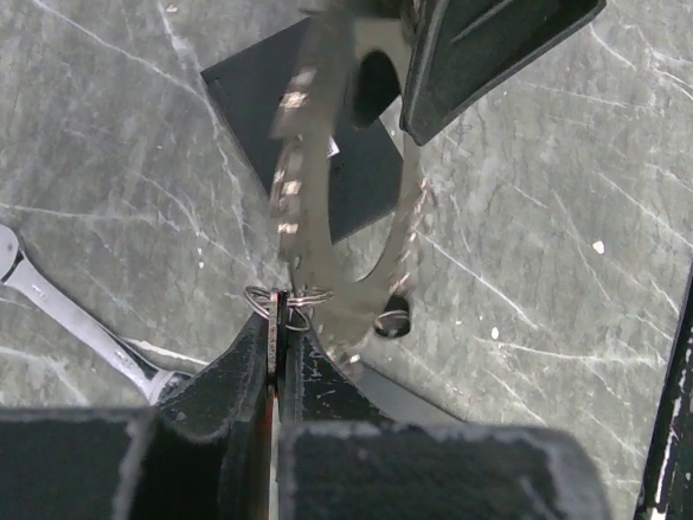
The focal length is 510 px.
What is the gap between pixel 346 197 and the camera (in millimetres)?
370

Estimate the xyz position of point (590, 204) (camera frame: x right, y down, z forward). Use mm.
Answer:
(189, -43, 413)

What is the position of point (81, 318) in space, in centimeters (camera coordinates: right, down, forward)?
(-19.7, 4.3, 36.4)

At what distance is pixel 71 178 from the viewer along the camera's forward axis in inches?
14.91

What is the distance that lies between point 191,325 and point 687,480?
1.271 ft

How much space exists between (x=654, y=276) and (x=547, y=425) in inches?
5.62

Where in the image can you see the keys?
(395, 318)

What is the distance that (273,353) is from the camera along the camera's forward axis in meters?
0.11

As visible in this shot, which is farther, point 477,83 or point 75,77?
point 75,77

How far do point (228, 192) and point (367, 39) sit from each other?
205mm

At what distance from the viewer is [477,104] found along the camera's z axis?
41.4 centimetres

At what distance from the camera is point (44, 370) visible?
0.36 m

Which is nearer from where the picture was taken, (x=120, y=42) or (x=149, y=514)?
(x=149, y=514)

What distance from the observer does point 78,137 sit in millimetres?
383

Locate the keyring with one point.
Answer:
[292,151]

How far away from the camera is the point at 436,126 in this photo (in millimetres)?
191

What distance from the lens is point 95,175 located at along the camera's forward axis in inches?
14.99

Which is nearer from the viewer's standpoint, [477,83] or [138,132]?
[477,83]

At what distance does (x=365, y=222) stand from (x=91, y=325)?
216 millimetres
